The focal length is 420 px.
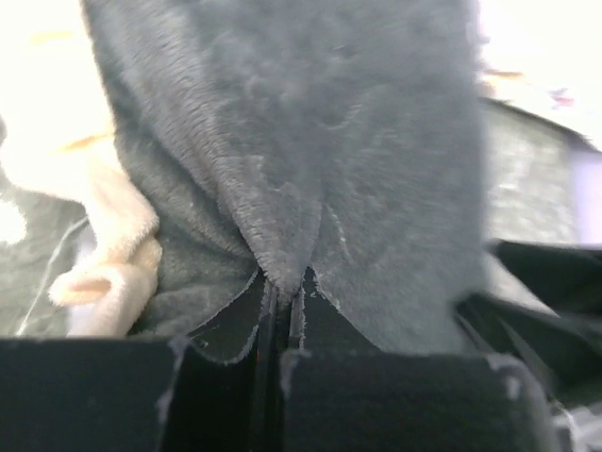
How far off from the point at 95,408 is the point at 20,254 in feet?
0.988

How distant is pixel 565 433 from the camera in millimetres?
592

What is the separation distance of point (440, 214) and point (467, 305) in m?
0.058

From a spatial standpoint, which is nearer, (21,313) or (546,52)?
(21,313)

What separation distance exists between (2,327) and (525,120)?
72.8cm

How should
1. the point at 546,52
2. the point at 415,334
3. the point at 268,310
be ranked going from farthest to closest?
1. the point at 546,52
2. the point at 415,334
3. the point at 268,310

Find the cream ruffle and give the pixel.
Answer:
[107,247]

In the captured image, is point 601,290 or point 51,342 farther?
point 601,290

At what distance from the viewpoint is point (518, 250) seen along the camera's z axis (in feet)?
1.011

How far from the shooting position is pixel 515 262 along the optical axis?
1.020 feet

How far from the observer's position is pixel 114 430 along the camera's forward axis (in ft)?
0.099

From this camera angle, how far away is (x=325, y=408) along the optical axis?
3.1 cm

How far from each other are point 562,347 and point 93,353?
0.806ft

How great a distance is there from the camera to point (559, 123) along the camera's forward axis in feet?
2.180

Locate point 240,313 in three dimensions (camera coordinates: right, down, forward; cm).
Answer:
(-1.4, 2.0, 9.5)

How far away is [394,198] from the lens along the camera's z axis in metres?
0.238

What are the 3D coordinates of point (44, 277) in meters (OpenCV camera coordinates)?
(-0.175, 0.035, 0.284)

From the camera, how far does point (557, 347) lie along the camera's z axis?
0.219 metres
